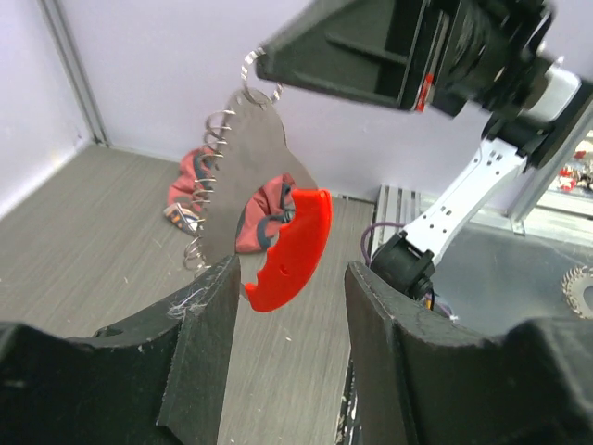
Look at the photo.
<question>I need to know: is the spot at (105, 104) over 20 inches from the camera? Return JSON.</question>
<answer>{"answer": true}</answer>
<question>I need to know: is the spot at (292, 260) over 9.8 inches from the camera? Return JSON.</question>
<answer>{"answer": false}</answer>
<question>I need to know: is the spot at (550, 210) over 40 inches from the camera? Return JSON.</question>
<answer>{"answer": false}</answer>
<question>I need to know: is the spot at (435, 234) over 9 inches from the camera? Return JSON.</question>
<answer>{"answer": true}</answer>
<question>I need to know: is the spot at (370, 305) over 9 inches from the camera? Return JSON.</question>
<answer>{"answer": false}</answer>
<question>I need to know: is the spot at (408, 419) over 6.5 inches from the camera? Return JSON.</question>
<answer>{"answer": false}</answer>
